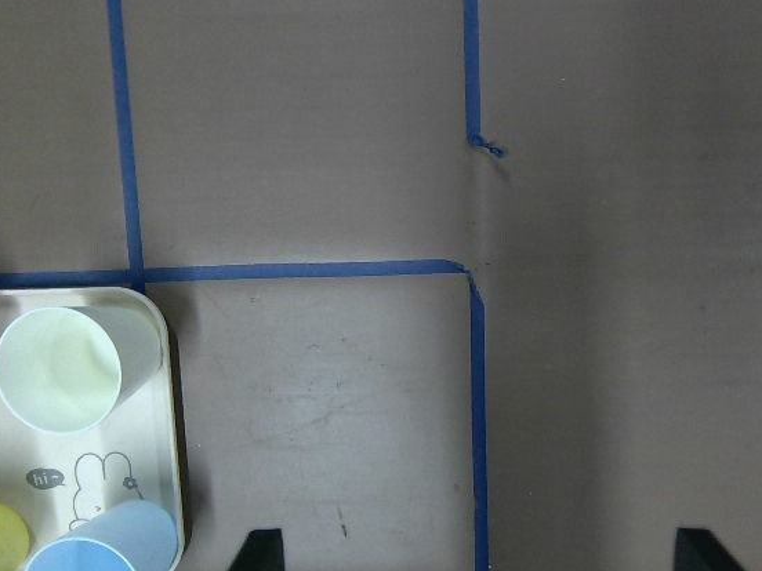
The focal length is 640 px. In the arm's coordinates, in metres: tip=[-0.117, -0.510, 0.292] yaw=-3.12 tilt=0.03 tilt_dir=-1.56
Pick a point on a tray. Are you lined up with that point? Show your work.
Tray: at (55, 480)
Spot straight below the gripper: (456, 357)
Offset right in the image ≈ -0.300 m
Offset up in the image ≈ -0.087 m
Image right, in the arm's axes = (cos(yaw), sin(yaw)) = (cos(-3.12), sin(-3.12)) = (-1.000, -0.022)
Image up, in the arm's axes = (-sin(yaw), cos(yaw)) = (0.022, -1.000)
Move = offset right * image right + offset up * image up = -0.300 * (-1.000, -0.022) + (-0.087) * (0.022, -1.000) = (0.298, 0.094) m
New position = tip + move = (-0.117, -0.510) + (0.298, 0.094) = (0.181, -0.416) m
Length of the move = sqrt(0.298^2 + 0.094^2) = 0.312 m
Lined up (within 0.02 m)? 0.312 >= 0.02, so no
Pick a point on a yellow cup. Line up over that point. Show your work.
Yellow cup: at (10, 537)
Spot straight below the gripper: (456, 357)
Offset right in the image ≈ -0.322 m
Offset up in the image ≈ -0.119 m
Image right, in the arm's axes = (cos(yaw), sin(yaw)) = (cos(-3.12), sin(-3.12)) = (-1.000, -0.022)
Image up, in the arm's axes = (-sin(yaw), cos(yaw)) = (0.022, -1.000)
Move = offset right * image right + offset up * image up = -0.322 * (-1.000, -0.022) + (-0.119) * (0.022, -1.000) = (0.319, 0.126) m
New position = tip + move = (-0.117, -0.510) + (0.319, 0.126) = (0.202, -0.384) m
Length of the move = sqrt(0.319^2 + 0.126^2) = 0.343 m
Already lined up (within 0.02 m)? 0.343 >= 0.02, so no
